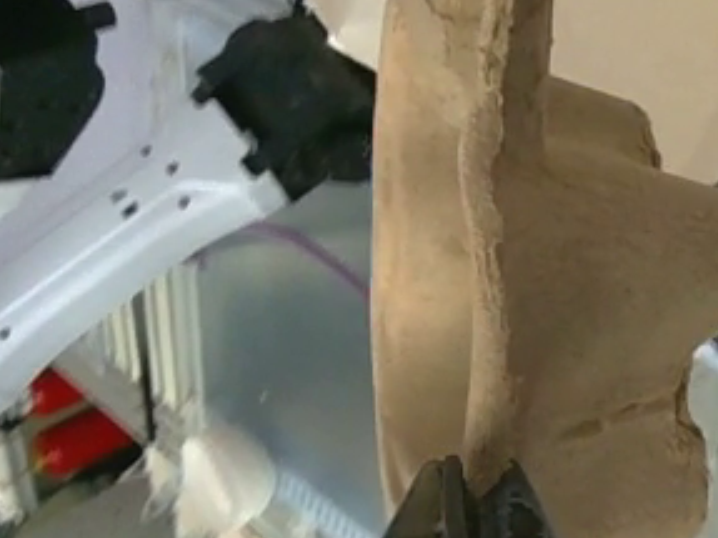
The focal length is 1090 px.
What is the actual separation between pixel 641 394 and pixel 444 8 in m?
0.065

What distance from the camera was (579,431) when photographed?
0.499 feet

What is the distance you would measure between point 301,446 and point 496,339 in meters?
0.828

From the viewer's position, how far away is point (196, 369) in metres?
1.037

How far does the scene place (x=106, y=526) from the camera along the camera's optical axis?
2.798 meters

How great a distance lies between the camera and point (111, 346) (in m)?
1.165

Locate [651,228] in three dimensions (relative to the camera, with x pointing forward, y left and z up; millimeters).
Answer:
(150, -41, 6)

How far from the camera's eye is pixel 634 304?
150 millimetres

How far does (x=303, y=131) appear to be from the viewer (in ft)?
1.826

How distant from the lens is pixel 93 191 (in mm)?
562

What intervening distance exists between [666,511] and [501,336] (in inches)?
2.20

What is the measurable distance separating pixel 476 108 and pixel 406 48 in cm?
1.5

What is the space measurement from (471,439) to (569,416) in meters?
0.025

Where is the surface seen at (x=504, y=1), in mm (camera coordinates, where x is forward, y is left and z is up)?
(124, -17, 30)

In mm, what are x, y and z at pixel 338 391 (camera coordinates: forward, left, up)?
(871, 14, -99)

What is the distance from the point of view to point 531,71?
0.438ft

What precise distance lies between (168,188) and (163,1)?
0.342 meters

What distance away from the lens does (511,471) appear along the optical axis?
0.432 feet
